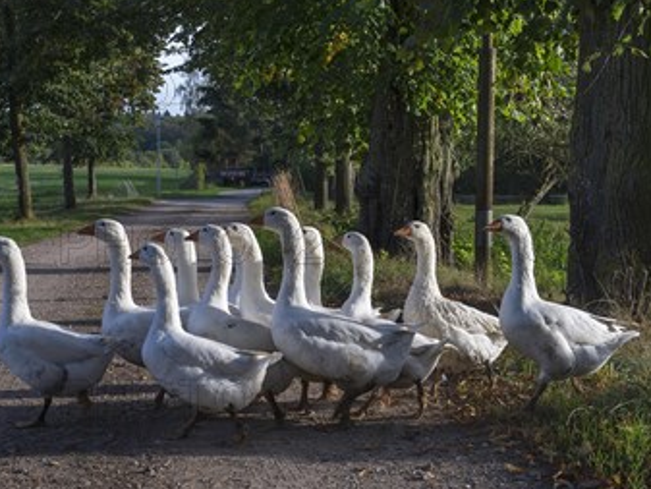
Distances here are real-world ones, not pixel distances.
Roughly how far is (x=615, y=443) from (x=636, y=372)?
5.49ft

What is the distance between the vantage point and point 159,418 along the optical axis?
8359mm

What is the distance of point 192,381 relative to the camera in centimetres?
740

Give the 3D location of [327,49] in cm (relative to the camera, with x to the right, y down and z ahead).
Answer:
(2, -261, 1509)

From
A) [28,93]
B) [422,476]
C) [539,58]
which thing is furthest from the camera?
[28,93]

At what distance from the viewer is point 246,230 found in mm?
9024

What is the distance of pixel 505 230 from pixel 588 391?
1.33 m

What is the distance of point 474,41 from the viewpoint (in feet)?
51.4

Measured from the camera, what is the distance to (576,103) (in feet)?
35.3

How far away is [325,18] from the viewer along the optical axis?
555 inches

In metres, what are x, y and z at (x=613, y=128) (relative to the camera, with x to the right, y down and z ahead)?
(2.54, -1.03, 10.15)

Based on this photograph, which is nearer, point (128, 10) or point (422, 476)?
point (422, 476)

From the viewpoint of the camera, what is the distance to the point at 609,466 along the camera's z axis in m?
6.54

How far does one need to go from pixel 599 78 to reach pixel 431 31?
2606mm

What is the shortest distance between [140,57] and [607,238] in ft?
92.2

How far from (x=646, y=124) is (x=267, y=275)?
8.00 m

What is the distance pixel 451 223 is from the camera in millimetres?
17420

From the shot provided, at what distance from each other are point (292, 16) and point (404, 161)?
9.52 ft

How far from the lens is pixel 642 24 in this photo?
7.96m

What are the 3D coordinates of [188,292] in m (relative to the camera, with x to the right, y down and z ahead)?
(-1.19, 0.42, 9.70)

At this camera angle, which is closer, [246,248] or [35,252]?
[246,248]

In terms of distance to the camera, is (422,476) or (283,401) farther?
(283,401)

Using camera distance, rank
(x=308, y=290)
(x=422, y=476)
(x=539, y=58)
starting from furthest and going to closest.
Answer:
1. (x=539, y=58)
2. (x=308, y=290)
3. (x=422, y=476)
